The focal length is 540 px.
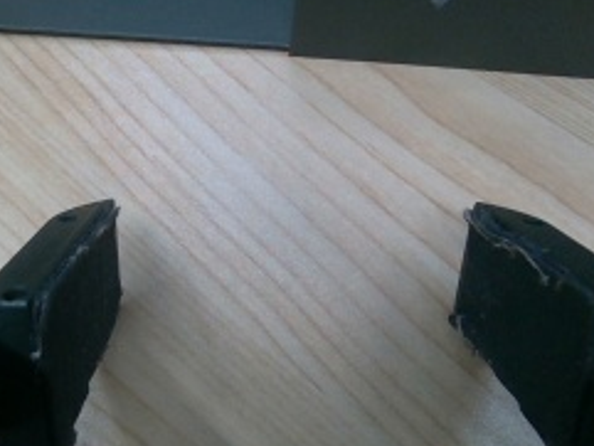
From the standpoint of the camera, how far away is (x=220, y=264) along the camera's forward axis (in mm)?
110

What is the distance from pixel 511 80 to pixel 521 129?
0.016 metres

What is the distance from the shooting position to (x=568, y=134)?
0.443 feet

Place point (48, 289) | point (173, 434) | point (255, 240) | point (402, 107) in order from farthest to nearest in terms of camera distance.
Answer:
point (402, 107) > point (255, 240) > point (173, 434) > point (48, 289)

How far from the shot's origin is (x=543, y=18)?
132 millimetres

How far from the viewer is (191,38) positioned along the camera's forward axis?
5.41 inches

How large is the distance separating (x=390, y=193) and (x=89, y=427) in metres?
0.078

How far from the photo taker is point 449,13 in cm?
13.1

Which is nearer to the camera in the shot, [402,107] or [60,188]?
[60,188]

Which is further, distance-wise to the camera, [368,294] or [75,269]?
[368,294]

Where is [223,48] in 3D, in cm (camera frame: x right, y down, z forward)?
(-2.0, -4.6, 13.9)

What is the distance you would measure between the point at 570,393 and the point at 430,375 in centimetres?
4.0

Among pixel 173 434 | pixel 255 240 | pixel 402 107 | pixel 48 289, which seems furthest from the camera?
pixel 402 107

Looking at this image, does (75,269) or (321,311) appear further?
(321,311)

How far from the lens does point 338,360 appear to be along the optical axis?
103mm

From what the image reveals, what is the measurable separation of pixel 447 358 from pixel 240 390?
40 mm

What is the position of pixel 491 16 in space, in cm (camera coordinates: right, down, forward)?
(4.5, -4.9, 13.1)

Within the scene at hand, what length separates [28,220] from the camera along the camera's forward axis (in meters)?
0.110

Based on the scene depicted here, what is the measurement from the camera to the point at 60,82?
12.9cm

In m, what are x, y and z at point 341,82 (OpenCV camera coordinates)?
(0.011, -0.035, 0.137)

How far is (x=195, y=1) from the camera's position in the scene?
5.66 inches

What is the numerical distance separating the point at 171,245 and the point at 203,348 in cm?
2.3
